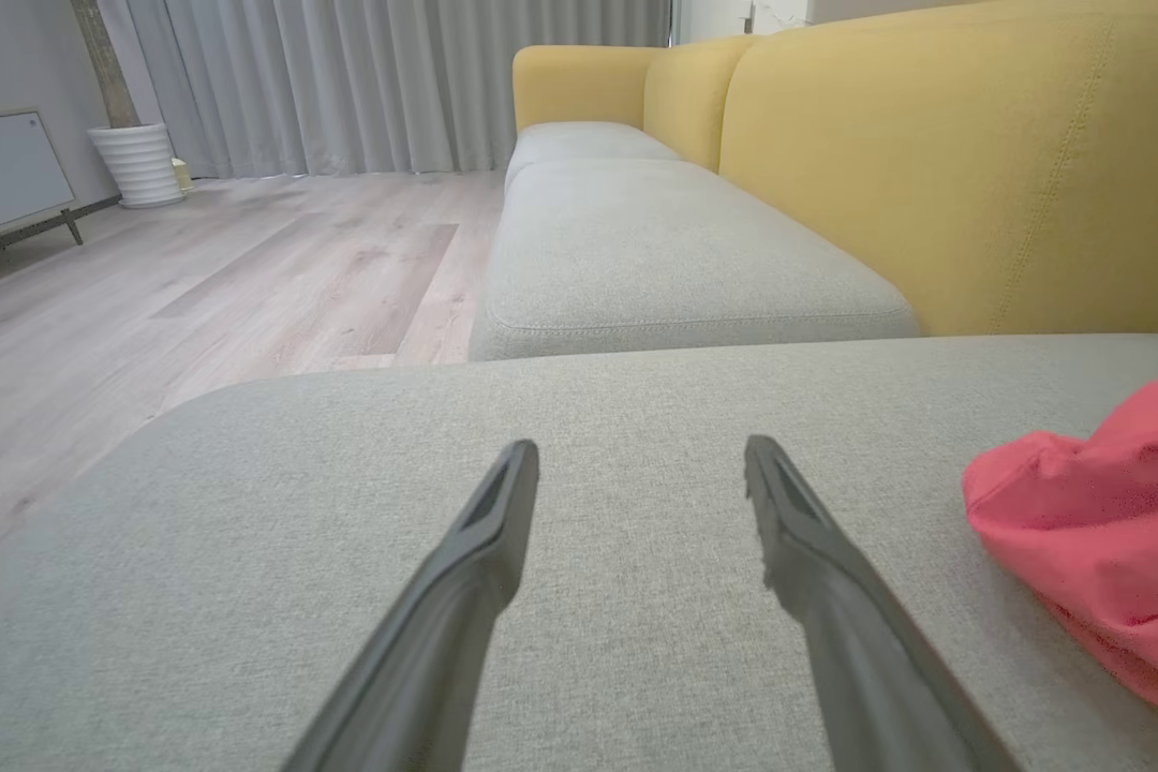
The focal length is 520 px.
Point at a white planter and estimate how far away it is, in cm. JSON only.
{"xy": [135, 148], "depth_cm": 238.9}
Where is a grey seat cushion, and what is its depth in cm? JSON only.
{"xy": [163, 620], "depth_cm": 21.8}
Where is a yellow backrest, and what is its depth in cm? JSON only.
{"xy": [1011, 143], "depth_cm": 56.0}
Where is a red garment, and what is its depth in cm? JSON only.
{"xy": [1136, 518], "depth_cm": 18.0}
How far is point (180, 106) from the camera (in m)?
2.947
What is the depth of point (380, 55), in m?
2.993
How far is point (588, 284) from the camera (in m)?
0.626
